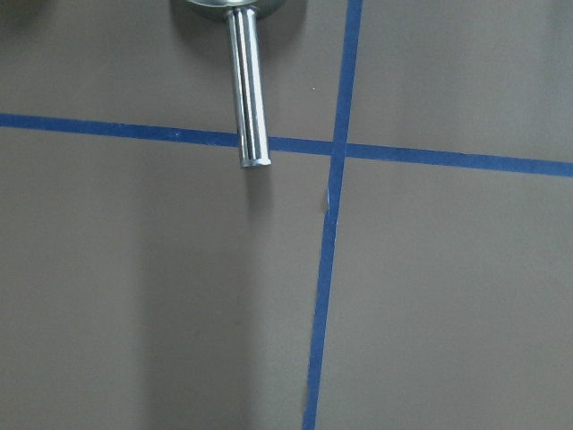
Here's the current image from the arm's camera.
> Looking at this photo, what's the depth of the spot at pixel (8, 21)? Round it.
Approximately 30 centimeters.
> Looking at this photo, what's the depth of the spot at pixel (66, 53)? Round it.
Approximately 30 centimeters.
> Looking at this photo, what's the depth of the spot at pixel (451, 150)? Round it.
Approximately 29 centimeters.
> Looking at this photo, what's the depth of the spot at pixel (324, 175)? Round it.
Approximately 30 centimeters.
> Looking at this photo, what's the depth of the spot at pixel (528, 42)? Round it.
Approximately 28 centimeters.
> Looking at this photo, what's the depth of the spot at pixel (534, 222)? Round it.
Approximately 29 centimeters.
